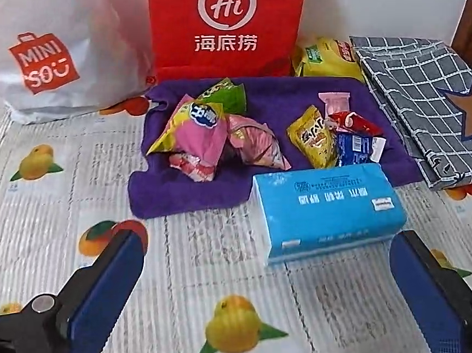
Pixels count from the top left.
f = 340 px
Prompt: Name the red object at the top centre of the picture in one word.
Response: Bag

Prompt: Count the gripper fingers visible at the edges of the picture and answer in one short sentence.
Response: There are two gripper fingers visible.

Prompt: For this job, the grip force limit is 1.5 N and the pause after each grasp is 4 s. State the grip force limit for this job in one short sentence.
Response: The grip force limit is 1.5 N.

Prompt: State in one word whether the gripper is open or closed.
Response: Open

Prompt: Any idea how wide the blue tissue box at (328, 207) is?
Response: 89 mm

